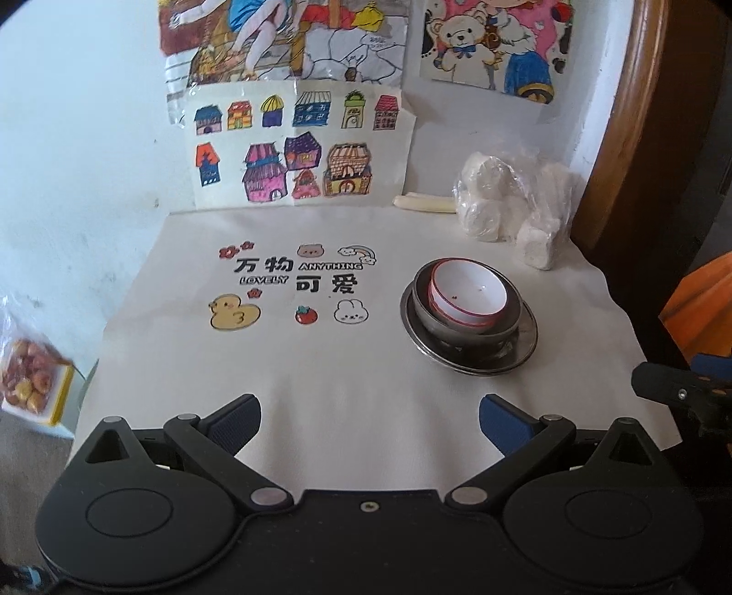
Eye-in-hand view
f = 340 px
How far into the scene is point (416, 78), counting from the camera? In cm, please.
~44.1 cm.

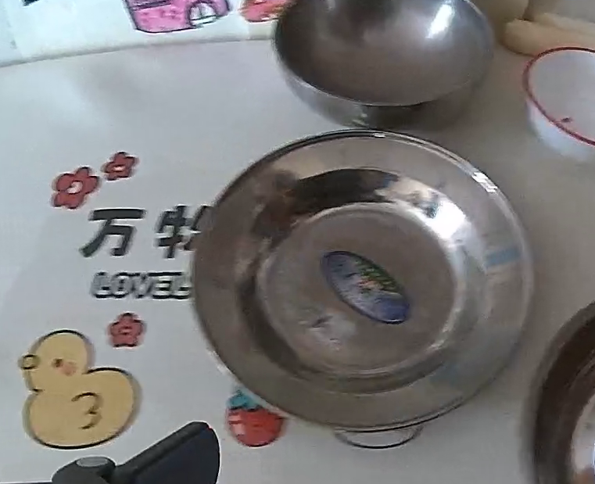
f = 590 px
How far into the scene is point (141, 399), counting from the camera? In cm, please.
~26.5 cm.

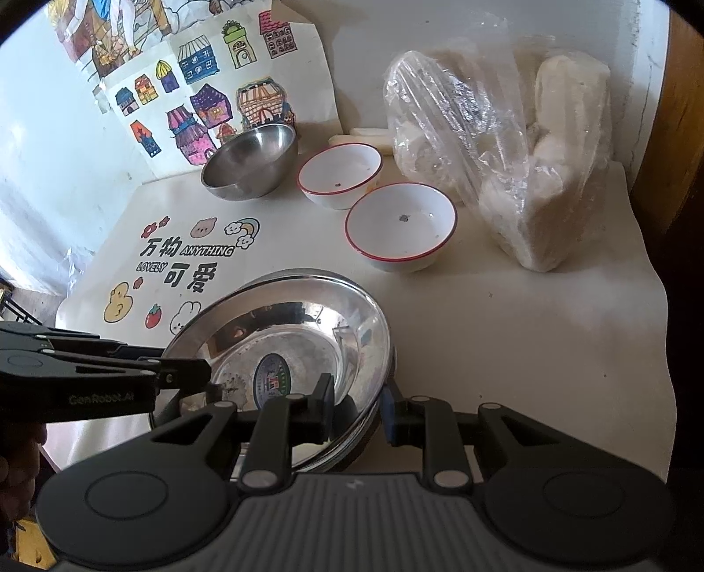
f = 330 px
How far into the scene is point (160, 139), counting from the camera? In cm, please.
~41.6 cm.

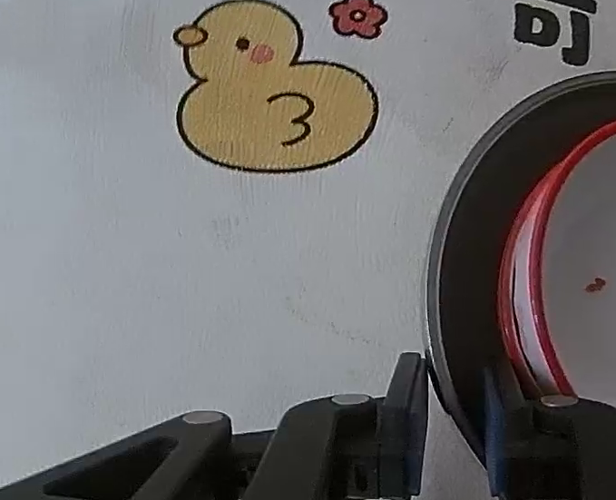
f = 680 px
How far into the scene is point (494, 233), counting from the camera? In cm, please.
~14.6 cm.

